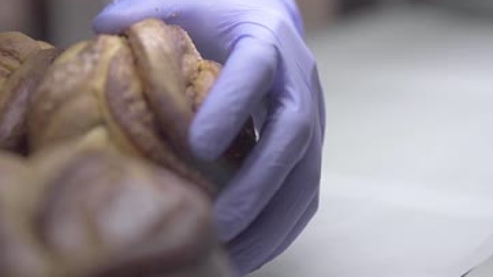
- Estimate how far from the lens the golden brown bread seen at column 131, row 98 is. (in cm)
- 63.2 centimetres.
